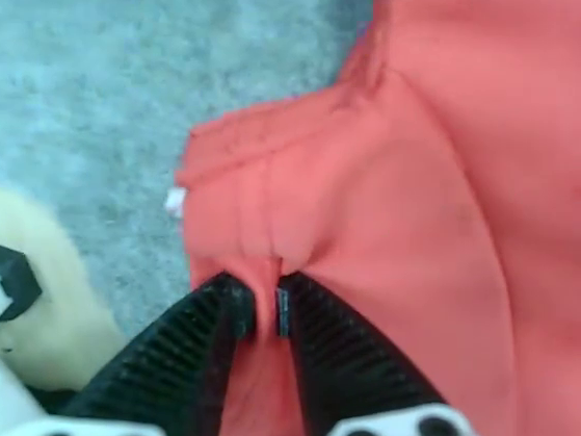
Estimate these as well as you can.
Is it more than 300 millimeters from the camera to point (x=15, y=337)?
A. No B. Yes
A.
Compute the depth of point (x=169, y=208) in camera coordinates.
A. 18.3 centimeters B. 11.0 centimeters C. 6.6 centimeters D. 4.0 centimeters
B.
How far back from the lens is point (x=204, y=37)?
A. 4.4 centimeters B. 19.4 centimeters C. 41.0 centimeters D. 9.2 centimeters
D.
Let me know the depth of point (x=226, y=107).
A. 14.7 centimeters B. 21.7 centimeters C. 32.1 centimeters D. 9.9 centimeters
D.
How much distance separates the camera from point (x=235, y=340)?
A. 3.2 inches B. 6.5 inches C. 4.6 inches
C.
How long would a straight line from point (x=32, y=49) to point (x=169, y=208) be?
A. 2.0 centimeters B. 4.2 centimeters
B.
